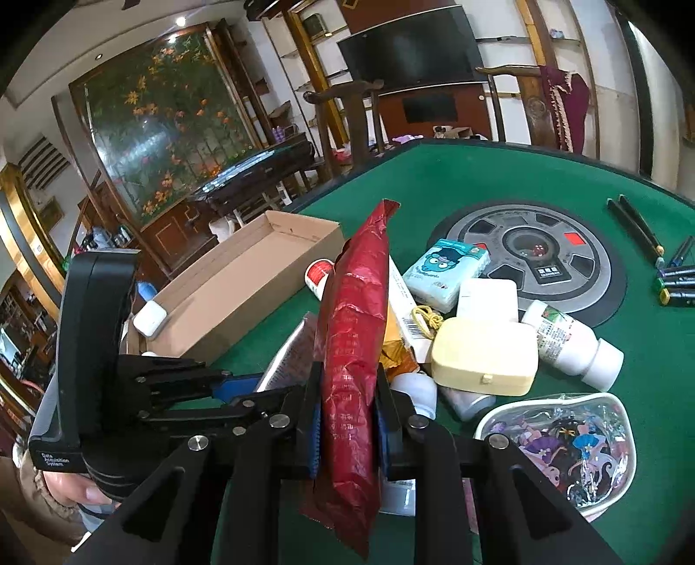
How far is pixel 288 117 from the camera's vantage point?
283.4 centimetres

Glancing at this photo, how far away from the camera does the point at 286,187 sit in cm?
197.9

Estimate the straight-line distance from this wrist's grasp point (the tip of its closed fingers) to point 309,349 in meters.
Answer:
0.065

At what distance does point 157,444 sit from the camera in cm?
8.1

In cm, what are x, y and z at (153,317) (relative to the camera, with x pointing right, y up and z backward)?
(-27.7, -2.4, -31.7)

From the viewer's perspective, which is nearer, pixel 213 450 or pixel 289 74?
pixel 213 450

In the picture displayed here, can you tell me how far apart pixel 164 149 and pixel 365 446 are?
3.245 metres

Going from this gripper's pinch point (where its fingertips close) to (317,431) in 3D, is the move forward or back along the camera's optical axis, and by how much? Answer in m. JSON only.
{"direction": "back", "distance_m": 0.051}

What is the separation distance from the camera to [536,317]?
13.6 cm

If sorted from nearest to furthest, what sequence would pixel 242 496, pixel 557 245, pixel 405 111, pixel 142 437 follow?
pixel 242 496 → pixel 142 437 → pixel 557 245 → pixel 405 111

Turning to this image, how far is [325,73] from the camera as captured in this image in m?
2.061

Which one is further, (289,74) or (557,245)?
(289,74)

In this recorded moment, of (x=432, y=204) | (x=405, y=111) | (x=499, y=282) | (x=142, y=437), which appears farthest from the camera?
(x=405, y=111)

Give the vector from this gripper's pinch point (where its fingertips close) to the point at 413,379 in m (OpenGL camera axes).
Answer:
(0.038, -0.008, -0.014)

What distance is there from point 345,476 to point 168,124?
10.965ft

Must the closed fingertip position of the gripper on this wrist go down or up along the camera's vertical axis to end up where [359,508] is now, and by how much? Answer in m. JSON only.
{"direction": "down", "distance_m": 0.035}

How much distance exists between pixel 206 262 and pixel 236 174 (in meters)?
1.446

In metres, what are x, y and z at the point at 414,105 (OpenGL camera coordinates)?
(0.629, 1.738, -1.854)

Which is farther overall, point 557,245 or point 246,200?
point 246,200

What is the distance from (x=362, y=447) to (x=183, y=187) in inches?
125.55

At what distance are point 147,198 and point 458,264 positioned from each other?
10.107 feet

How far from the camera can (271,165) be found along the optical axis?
158.5cm

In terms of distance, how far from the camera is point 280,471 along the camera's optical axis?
0.211 feet

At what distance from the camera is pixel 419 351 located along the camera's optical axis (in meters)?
0.158

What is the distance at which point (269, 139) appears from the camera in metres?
2.904

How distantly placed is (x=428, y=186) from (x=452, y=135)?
6.104 ft

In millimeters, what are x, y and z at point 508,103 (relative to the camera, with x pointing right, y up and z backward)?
(1261, 1512, -1332)
